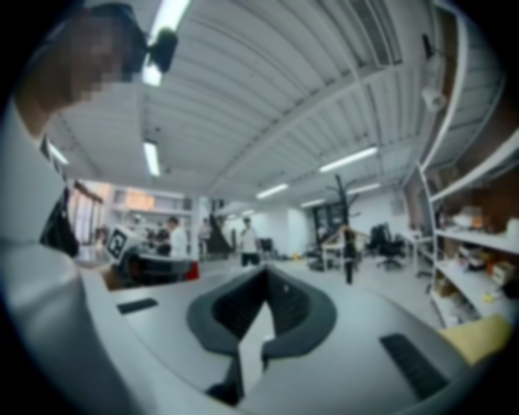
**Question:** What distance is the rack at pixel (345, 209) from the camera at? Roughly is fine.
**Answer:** 96 cm.

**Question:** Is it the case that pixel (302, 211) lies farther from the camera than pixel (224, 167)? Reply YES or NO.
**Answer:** YES.

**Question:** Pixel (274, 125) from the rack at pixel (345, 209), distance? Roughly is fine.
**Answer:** 159 cm.

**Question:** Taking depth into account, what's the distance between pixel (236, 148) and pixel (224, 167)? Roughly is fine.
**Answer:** 83 cm.

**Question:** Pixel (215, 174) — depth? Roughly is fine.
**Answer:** 328 cm.

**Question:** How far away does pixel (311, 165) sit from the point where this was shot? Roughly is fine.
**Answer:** 295 cm.

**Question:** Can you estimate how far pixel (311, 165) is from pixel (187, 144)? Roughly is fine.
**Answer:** 286 cm.

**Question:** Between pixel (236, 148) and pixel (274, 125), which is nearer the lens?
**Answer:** Pixel (274, 125).

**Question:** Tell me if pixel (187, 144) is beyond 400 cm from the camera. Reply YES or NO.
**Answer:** NO.

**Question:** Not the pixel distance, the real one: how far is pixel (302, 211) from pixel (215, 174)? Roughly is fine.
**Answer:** 433 cm.

